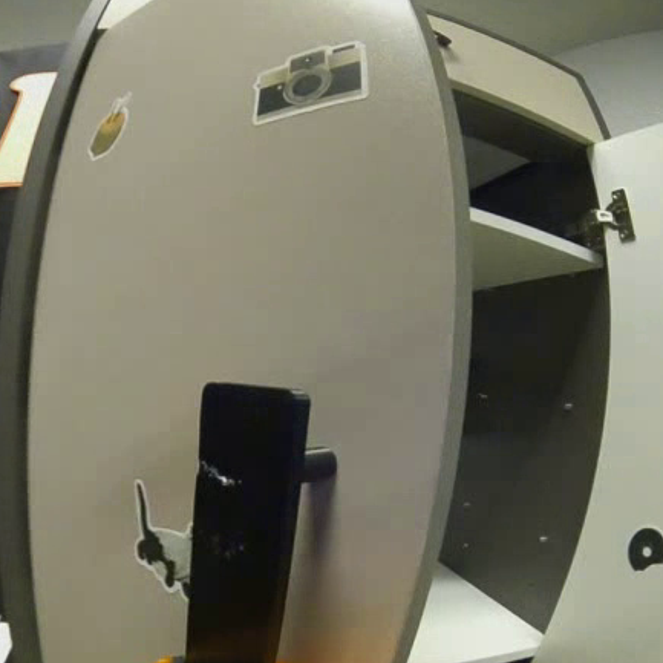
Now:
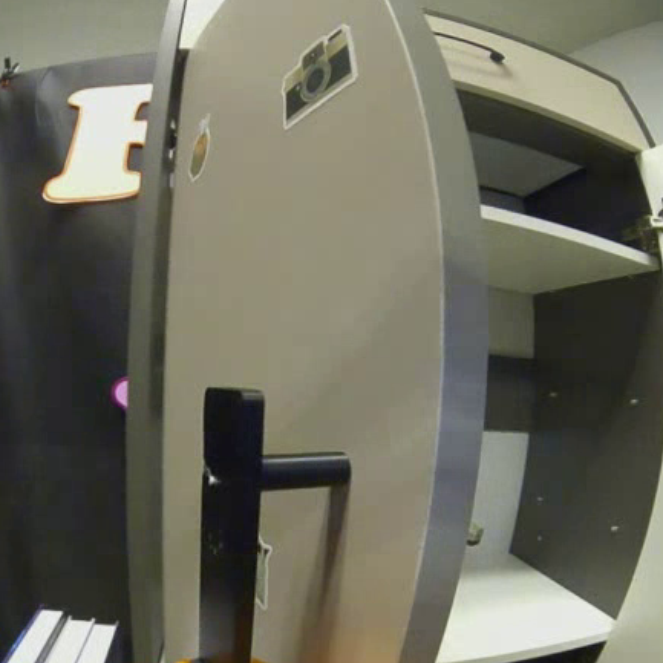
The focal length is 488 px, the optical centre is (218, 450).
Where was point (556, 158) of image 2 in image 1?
[506, 151]
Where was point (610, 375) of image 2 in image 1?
[543, 378]
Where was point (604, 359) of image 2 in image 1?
[538, 360]
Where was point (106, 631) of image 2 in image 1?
[7, 629]
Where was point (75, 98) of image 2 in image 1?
[18, 83]
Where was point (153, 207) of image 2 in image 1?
[37, 180]
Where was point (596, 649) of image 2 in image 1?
out of view
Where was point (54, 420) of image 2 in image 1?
out of view
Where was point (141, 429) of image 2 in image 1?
[12, 421]
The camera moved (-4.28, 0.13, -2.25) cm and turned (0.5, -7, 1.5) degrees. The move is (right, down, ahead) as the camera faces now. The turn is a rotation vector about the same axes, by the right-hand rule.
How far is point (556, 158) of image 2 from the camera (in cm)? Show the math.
In image 1: (506, 151)
Lens distortion: too large to triangulate
Depth by eye ≈ 35.3 cm
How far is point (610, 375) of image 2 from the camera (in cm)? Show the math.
In image 1: (543, 378)
Lens distortion: too large to triangulate
Depth by eye ≈ 39.9 cm
